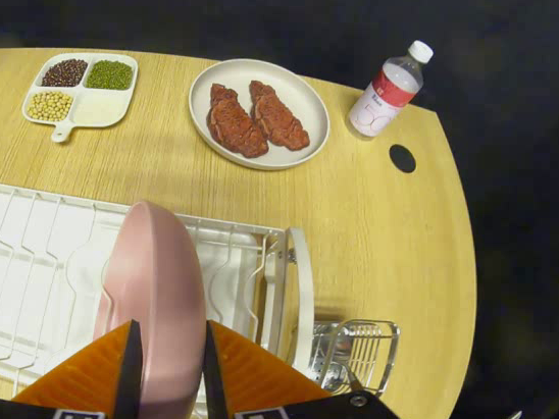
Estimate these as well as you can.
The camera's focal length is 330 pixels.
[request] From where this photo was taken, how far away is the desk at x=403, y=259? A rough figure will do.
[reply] ~431 mm
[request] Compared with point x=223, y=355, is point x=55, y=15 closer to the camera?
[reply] No
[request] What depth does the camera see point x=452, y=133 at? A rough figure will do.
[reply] ~706 mm
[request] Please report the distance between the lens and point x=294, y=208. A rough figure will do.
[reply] ~406 mm
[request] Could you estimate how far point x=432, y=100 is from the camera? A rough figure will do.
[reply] ~622 mm
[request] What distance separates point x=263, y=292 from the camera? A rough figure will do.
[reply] ~346 mm
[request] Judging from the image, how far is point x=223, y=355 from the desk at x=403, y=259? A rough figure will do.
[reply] ~368 mm
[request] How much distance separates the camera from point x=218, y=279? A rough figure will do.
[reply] ~334 mm
